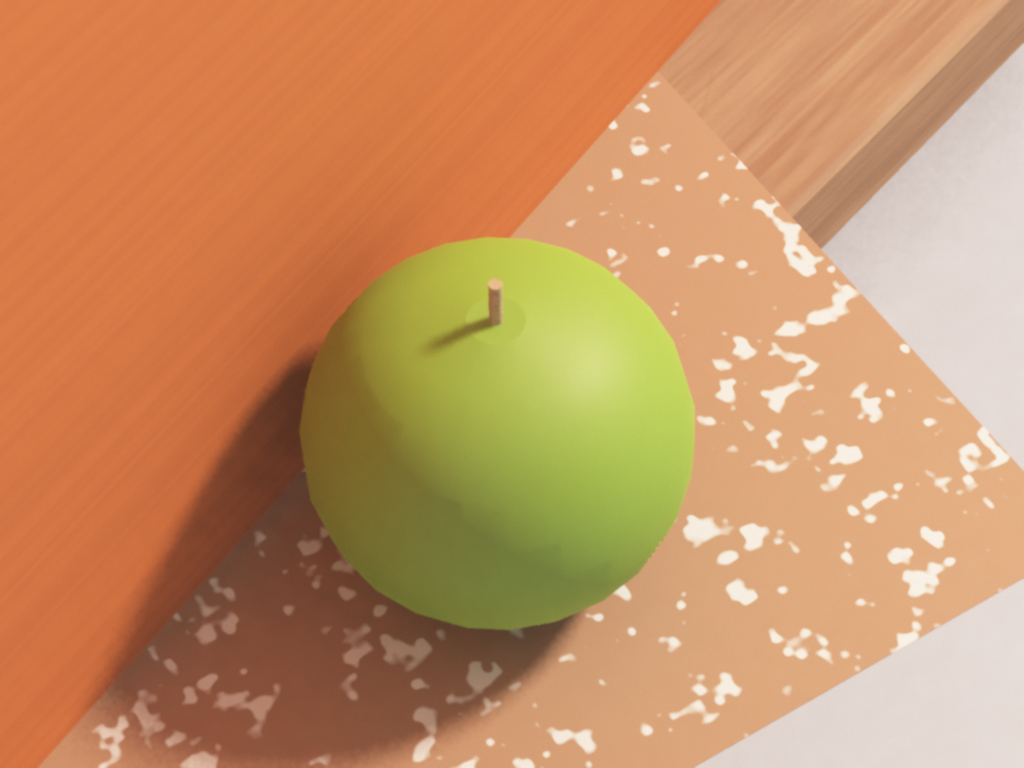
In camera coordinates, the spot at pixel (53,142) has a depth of 33 cm.
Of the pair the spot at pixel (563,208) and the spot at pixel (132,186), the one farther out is the spot at pixel (563,208).
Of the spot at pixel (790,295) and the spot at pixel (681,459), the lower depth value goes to the spot at pixel (681,459).
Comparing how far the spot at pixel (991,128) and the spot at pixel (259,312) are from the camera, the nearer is the spot at pixel (259,312).
